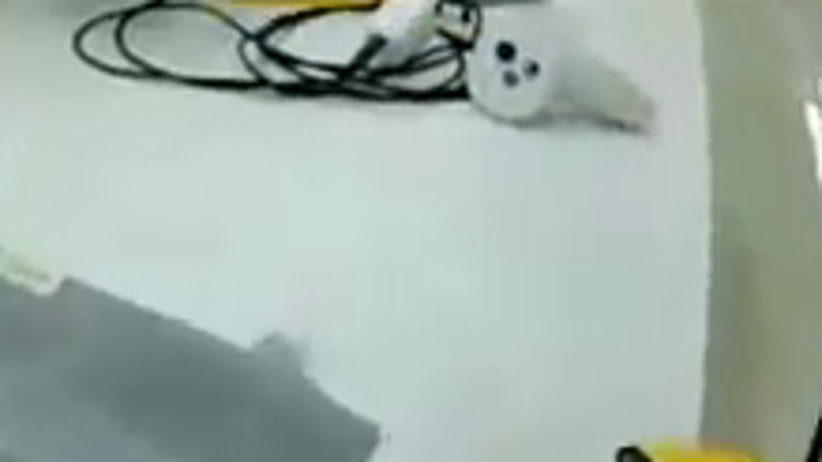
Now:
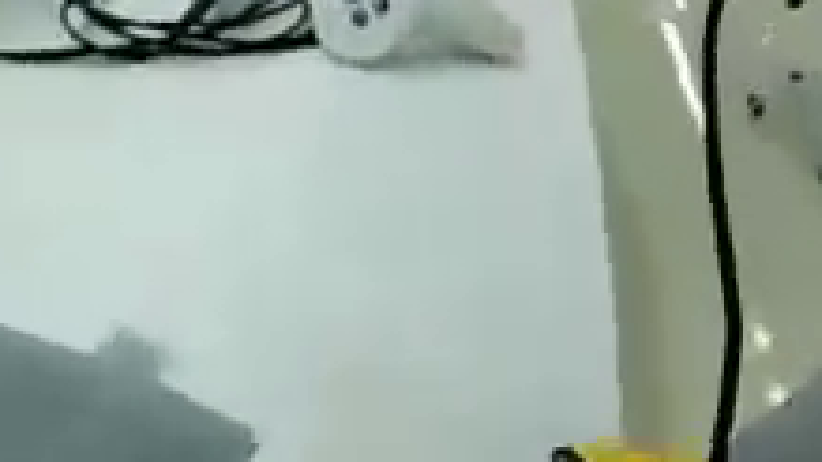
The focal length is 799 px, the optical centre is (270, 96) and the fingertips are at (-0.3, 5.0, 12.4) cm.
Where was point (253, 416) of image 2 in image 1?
[381, 417]
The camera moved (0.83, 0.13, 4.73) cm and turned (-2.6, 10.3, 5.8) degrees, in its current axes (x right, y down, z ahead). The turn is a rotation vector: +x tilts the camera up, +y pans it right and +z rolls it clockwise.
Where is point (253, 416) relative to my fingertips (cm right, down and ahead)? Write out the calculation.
Match in image 1: (381, 417)
Lens distortion: too large to triangulate
Estimated depth ≈ 26.4 cm
Right of the camera ≈ -0.6 cm
Down from the camera ≈ 11.2 cm
From the fingertips = (right, down, depth) - fingertips = (-0.6, 11.2, 26.4) - (-0.3, 5.0, 12.4) = (-0.3, 6.2, 14.0) cm
Between the fingers? no
